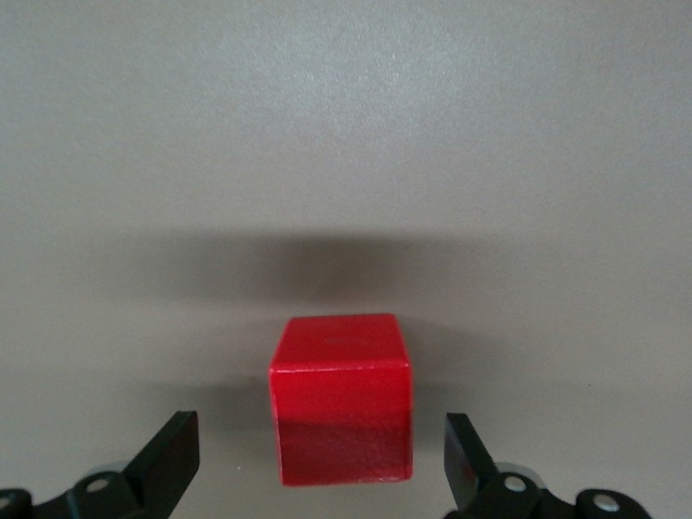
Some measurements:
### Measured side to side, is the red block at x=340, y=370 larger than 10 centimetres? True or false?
False

